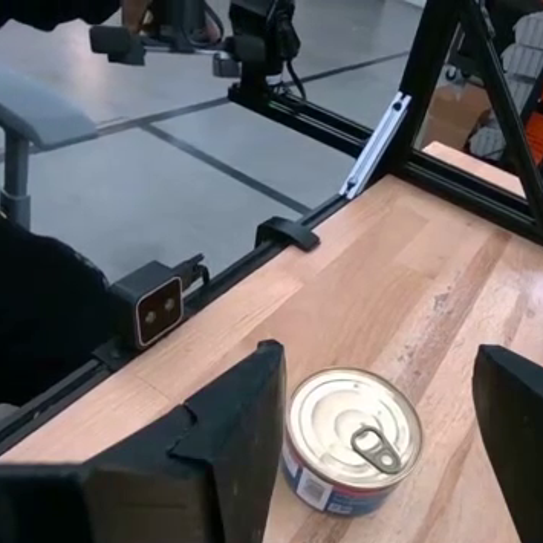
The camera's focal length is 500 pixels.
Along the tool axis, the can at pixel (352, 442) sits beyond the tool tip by 14 cm.
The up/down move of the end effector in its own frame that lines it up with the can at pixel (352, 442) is 13 cm down.
